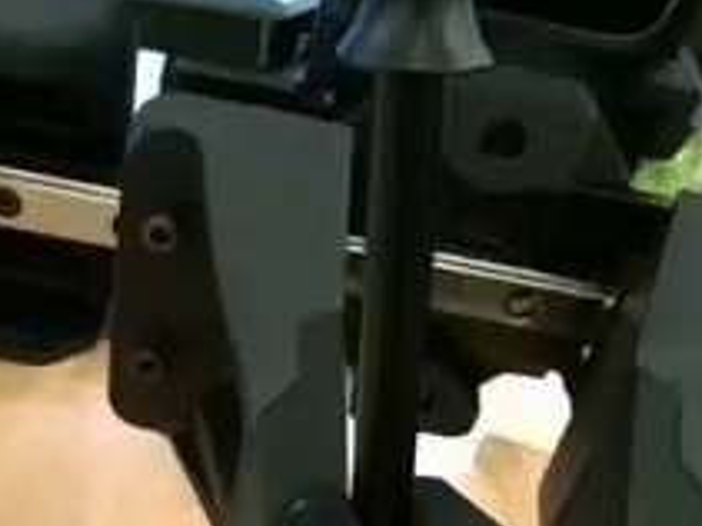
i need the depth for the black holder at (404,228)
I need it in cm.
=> I'd say 9 cm.
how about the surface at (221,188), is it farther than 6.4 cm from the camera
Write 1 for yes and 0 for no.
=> 1
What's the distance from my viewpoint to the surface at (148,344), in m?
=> It's about 0.16 m away.
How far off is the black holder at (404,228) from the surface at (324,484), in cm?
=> Roughly 5 cm.
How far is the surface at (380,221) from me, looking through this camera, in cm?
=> The camera is 9 cm from the surface at (380,221).
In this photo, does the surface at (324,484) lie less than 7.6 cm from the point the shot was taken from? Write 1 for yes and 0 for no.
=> 0
